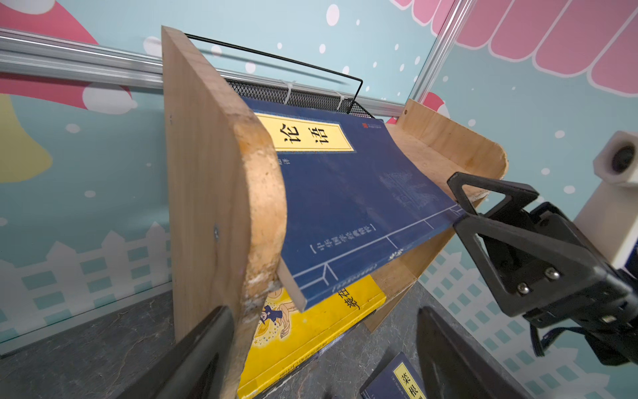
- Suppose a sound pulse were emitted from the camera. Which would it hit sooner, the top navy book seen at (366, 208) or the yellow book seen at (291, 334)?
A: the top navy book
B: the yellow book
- A
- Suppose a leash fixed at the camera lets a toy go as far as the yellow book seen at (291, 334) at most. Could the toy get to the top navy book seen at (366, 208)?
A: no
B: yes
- B
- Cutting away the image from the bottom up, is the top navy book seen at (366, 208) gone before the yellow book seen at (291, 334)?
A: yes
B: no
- B
